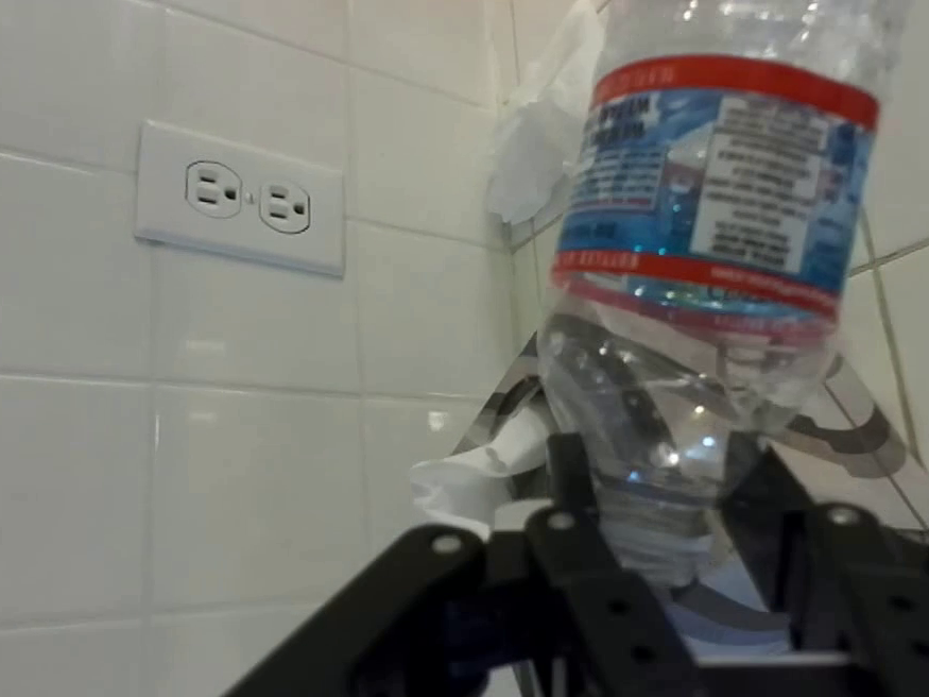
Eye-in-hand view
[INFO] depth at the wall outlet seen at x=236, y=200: 42.4 cm
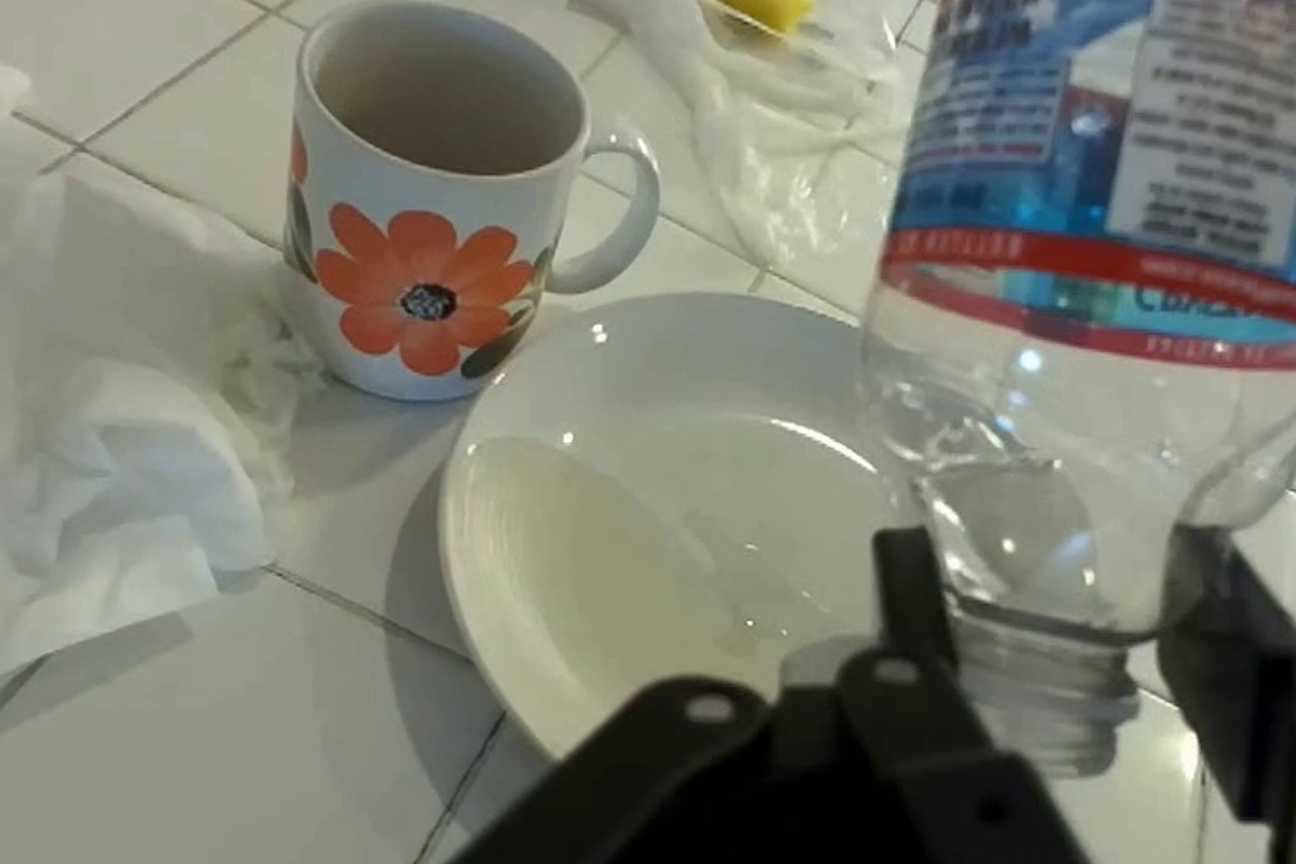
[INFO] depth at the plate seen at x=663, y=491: 42.9 cm
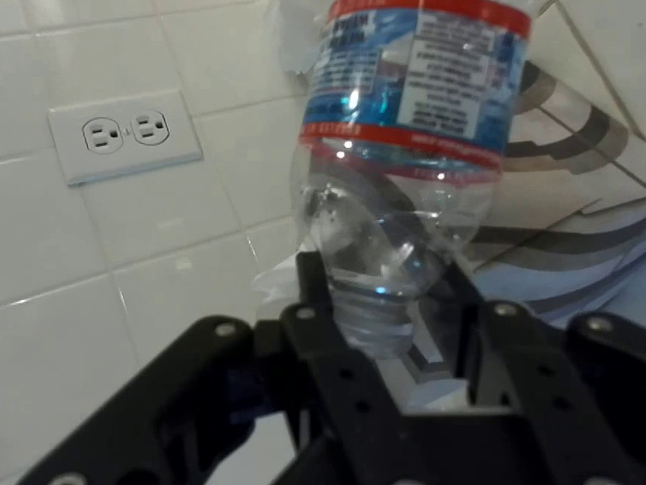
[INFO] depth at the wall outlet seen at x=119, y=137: 44.4 cm
